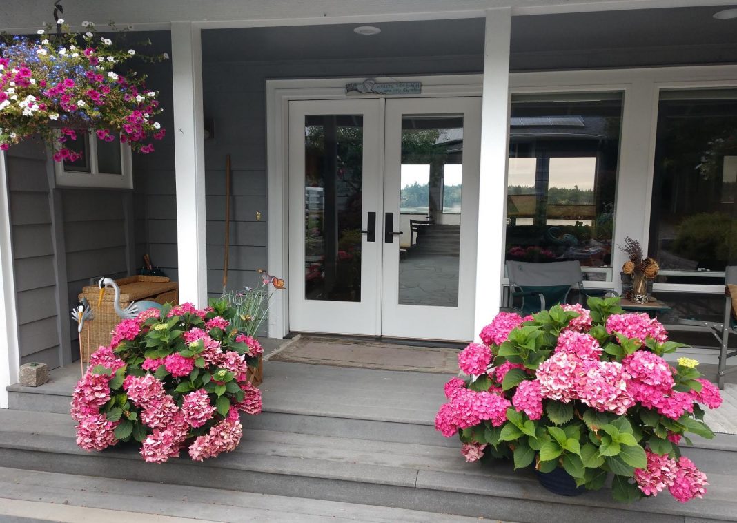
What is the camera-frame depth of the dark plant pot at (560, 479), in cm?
209.4
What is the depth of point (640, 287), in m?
3.512
